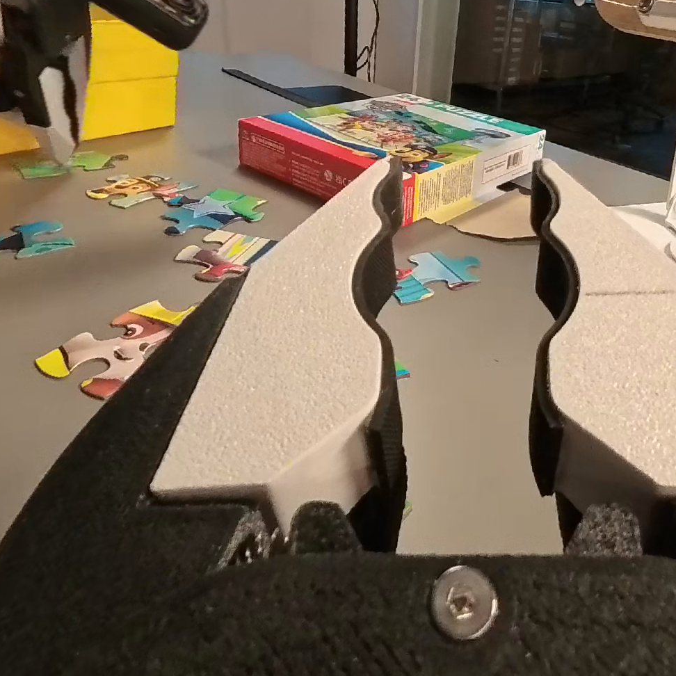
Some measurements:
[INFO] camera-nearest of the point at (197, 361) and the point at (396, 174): The point at (197, 361).
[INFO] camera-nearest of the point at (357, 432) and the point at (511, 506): The point at (357, 432).
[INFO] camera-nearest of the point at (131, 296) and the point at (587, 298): The point at (587, 298).
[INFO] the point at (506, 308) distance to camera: 30.9 centimetres.
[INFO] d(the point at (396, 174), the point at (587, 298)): 5.7 centimetres.
